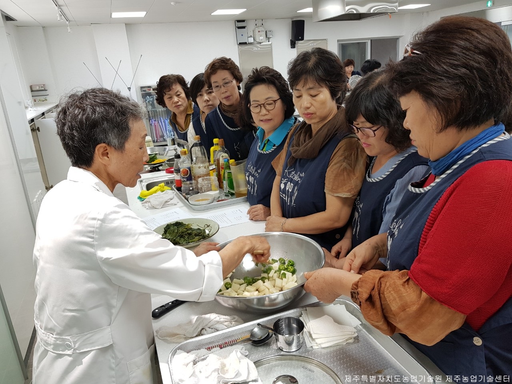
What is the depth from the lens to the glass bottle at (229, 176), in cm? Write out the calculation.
Edge pixels: (225, 158), (229, 195)
Physical span across the line of sight: about 22.0 cm
Apparent span = sqrt((229 - 225)^2 + (195 - 158)^2) = 37 px
Focal length: about 380 px
Distance = focal length * physical span / apparent span = 380 * 22.0 / 37 = 225.9 cm
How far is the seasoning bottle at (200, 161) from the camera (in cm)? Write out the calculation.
Edge pixels: (195, 136), (197, 181)
Physical span across the line of sight: about 26.7 cm
Apparent span = sqrt((197 - 195)^2 + (181 - 136)^2) = 45 px
Distance = focal length * physical span / apparent span = 380 * 26.7 / 45 = 225.5 cm
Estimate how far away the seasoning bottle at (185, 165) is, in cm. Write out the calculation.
Edge pixels: (183, 148), (187, 181)
Physical span across the line of sight: about 21.1 cm
Apparent span = sqrt((187 - 183)^2 + (181 - 148)^2) = 33 px
Distance = focal length * physical span / apparent span = 380 * 21.1 / 33 = 243.0 cm
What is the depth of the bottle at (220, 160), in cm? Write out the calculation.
Edge pixels: (221, 138), (222, 189)
Physical span across the line of sight: about 31.2 cm
Apparent span = sqrt((222 - 221)^2 + (189 - 138)^2) = 51 px
Distance = focal length * physical span / apparent span = 380 * 31.2 / 51 = 232.5 cm
